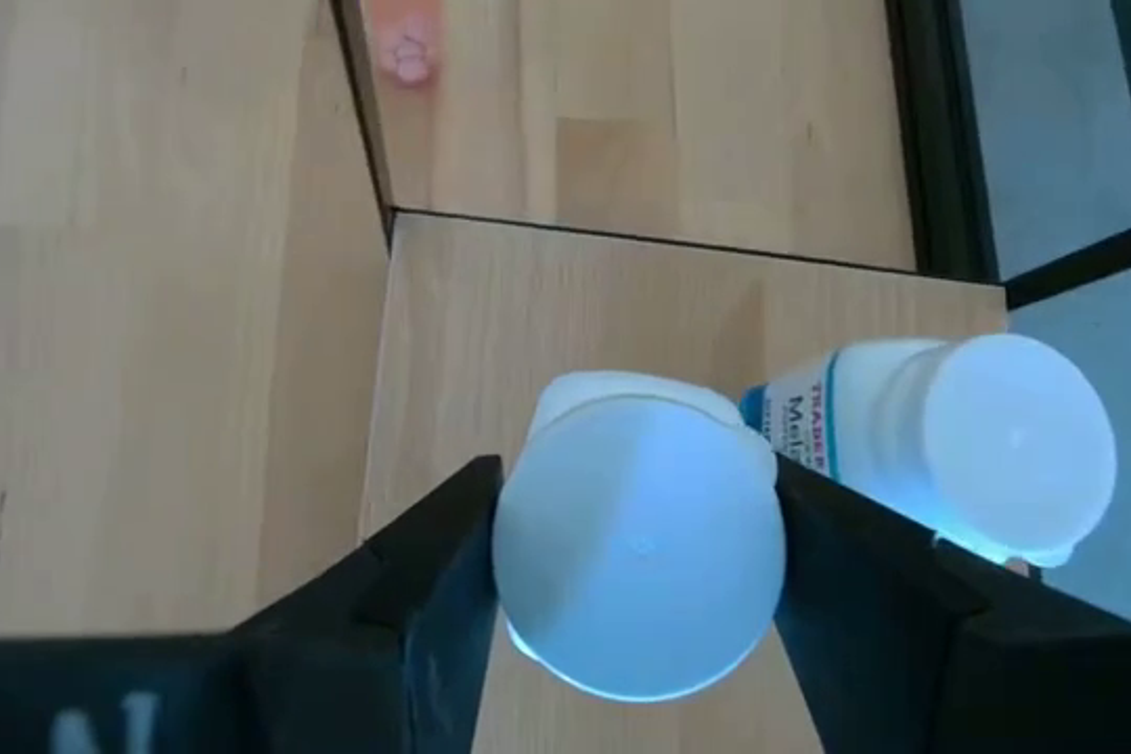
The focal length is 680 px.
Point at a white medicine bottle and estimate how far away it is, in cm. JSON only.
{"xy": [637, 556], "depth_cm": 8.6}
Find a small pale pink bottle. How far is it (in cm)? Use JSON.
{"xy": [403, 51], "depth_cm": 23.9}
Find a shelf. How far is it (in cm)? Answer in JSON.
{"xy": [526, 304], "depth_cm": 18.9}
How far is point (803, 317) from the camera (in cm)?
19.8
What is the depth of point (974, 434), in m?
0.112
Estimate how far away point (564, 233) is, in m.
0.195
